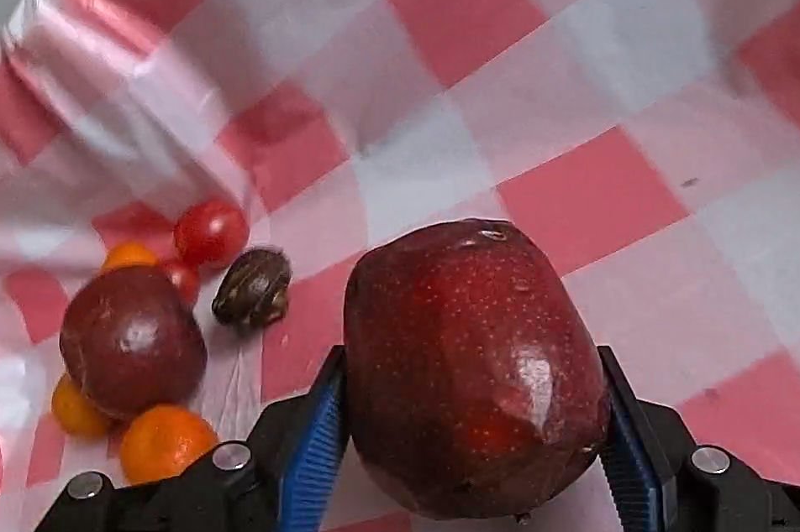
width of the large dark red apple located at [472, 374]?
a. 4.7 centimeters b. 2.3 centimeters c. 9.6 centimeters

a

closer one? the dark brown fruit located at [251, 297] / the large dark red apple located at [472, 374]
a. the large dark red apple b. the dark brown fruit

a

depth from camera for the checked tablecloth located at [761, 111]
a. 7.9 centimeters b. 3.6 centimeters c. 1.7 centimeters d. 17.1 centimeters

d

